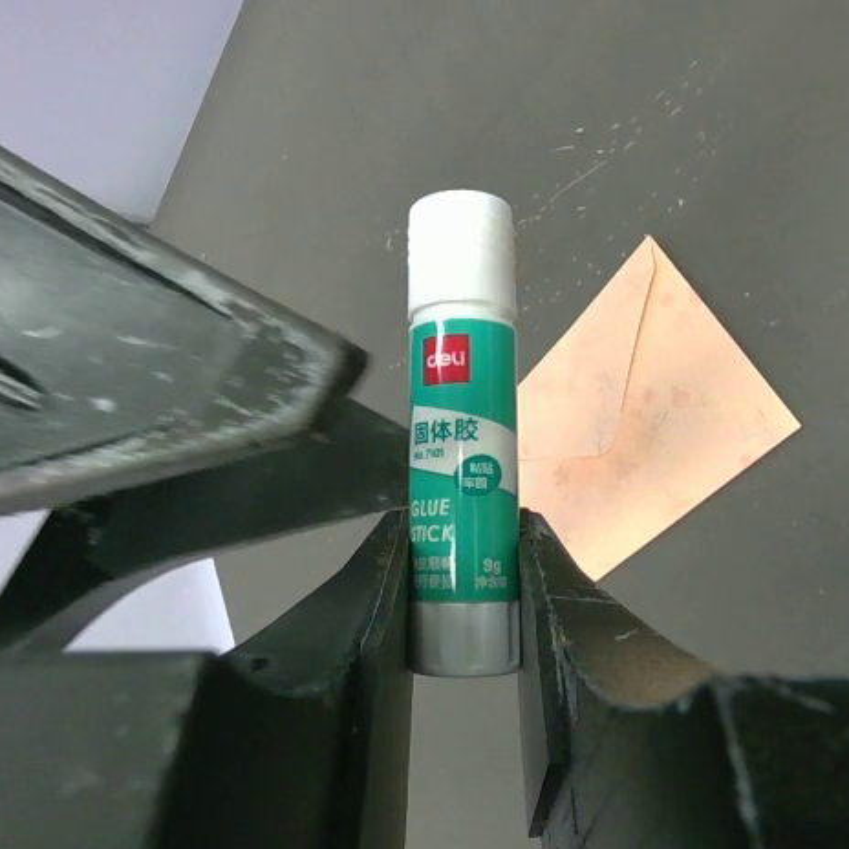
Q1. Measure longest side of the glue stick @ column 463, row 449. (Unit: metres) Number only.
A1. 0.084

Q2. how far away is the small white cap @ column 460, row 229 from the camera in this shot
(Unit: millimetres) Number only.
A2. 127

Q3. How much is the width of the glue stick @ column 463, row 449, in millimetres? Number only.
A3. 18

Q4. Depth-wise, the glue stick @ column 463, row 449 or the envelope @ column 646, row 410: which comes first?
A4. glue stick

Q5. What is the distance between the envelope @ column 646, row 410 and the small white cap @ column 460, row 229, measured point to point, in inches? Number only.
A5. 9.1

